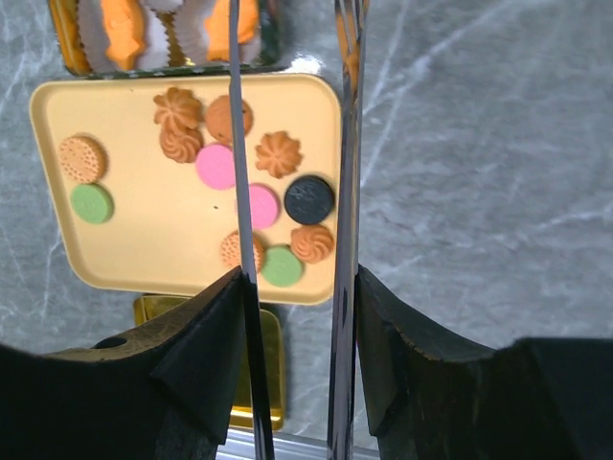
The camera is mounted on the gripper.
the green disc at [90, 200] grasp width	46 mm
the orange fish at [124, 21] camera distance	310 mm
